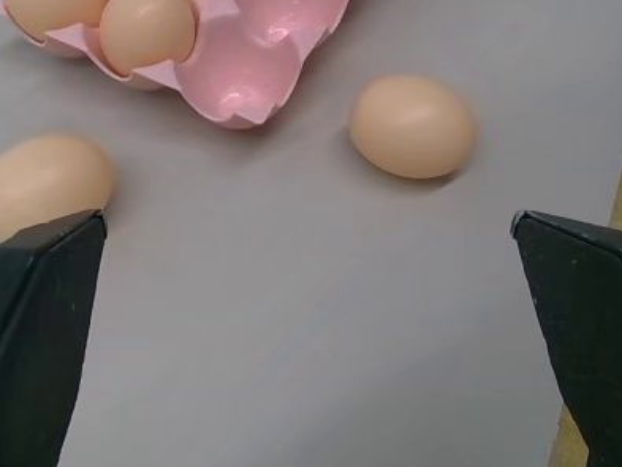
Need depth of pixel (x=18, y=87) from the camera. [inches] about 10.1 inches
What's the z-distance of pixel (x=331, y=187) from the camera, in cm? about 23.9 centimeters
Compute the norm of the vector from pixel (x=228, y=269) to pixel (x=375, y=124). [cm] about 7.4 centimeters
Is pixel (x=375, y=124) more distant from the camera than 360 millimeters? no
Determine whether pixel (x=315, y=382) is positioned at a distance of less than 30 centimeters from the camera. yes
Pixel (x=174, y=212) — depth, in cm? about 22.8 centimeters
